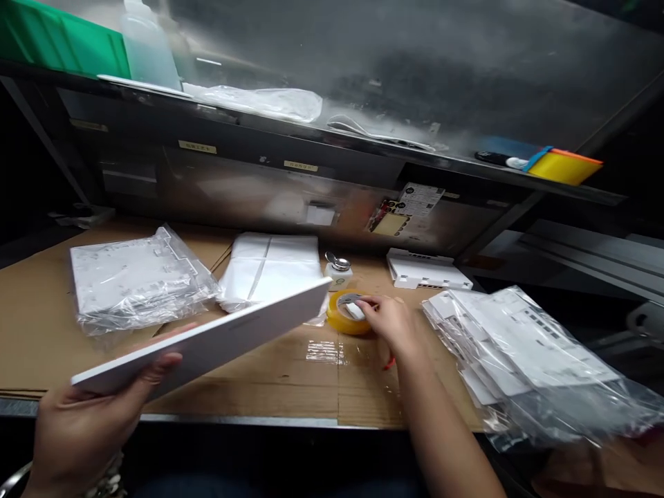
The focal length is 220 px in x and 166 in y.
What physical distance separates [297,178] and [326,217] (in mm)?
304

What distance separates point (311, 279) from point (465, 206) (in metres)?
0.487

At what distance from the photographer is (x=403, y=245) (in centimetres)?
69.7

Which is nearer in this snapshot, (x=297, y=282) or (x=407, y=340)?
(x=407, y=340)

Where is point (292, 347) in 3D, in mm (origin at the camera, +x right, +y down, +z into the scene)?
(-71, 234, 388)

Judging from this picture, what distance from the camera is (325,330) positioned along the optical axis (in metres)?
0.426

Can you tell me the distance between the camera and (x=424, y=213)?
1.933 ft

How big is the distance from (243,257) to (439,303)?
1.526ft

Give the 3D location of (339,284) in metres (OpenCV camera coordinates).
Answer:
(0.017, 0.110, 0.497)

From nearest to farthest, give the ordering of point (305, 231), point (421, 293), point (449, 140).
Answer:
point (449, 140) < point (421, 293) < point (305, 231)

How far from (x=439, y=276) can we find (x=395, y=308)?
1.065 feet

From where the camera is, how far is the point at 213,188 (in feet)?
2.293

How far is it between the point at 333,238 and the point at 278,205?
0.213m

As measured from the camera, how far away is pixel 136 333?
0.324m

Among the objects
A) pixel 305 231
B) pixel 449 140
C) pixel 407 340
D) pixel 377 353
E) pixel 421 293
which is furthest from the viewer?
pixel 305 231

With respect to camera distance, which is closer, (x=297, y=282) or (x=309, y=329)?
(x=309, y=329)

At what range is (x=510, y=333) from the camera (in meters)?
0.385

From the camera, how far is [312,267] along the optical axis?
1.749 ft

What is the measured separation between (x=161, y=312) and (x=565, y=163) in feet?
2.475

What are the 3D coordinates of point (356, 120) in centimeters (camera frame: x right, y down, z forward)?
(5.0, -34.3, 43.9)

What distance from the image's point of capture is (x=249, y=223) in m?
0.643

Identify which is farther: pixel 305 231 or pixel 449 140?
pixel 305 231

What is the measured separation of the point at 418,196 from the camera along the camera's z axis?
1.782 ft
